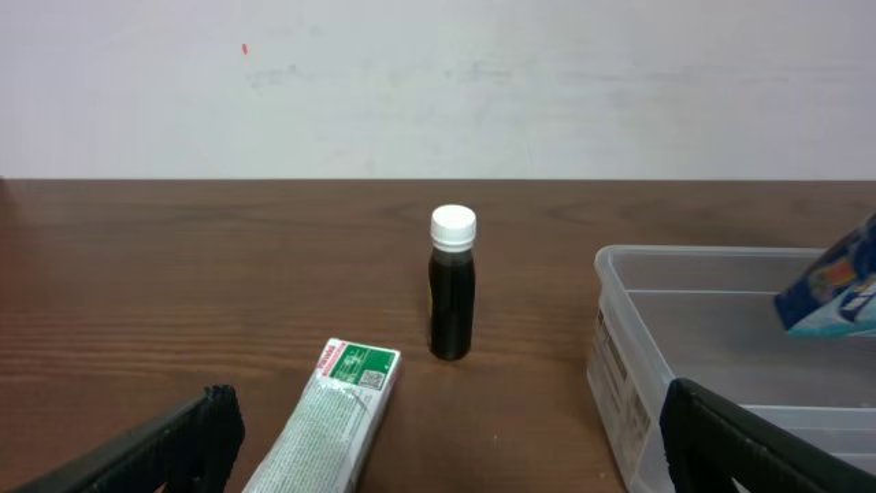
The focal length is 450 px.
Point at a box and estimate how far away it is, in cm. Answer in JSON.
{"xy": [311, 463], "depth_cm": 23.1}
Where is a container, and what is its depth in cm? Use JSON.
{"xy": [689, 326], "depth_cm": 30.6}
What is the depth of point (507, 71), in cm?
54.6
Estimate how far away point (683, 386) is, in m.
0.09
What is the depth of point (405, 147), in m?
0.59
